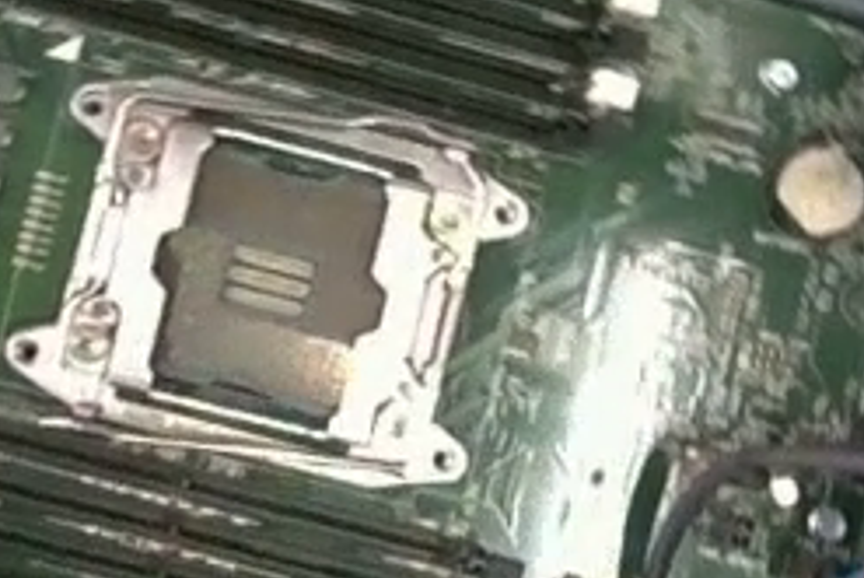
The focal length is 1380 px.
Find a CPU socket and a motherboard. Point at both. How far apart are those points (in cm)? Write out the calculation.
CPU socket: pixel (278, 257), depth ≈ 30.2 cm
Motherboard: pixel (138, 281), depth ≈ 29.6 cm
Offset across the image ≈ 3.1 cm
Depth offset = 30.2 − 29.6 = 0.6 cm
Straight-line distance = √(offset across the image² + depth offset²) = √(3.1² + 0.6²) = 3.2 cm
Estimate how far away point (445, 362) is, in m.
0.30
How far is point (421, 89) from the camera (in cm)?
30.3
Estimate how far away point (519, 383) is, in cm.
30.5
